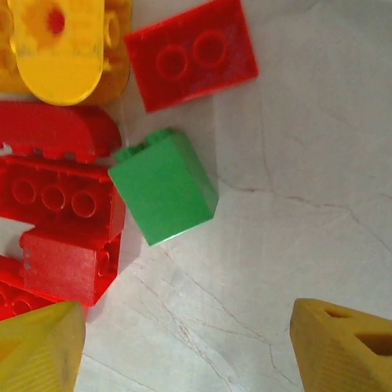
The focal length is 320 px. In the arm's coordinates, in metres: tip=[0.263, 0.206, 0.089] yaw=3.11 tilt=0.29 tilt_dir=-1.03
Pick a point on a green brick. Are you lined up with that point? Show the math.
Green brick: at (163, 185)
Spot straight below the gripper: (209, 233)
Error right in the picture ≈ -0.016 m
Error up in the picture ≈ 0.031 m
Picture right, in the arm's axes = (cos(yaw), sin(yaw)) = (cos(3.11), sin(3.11)) = (-1.000, 0.032)
Picture up, in the arm's axes = (-sin(yaw), cos(yaw)) = (-0.032, -1.000)
Move = error right × picture right + error up × picture up = -0.016 × (-1.000, 0.032) + 0.031 × (-0.032, -1.000) = (0.015, -0.032) m
Goal = tip + move = (0.263, 0.206) + (0.015, -0.032) = (0.278, 0.174) m
Length of the move = √(0.015² + (-0.032)²) = 0.035 m
Lined up (within 0.02 m)? 0.035 ≥ 0.02, so no
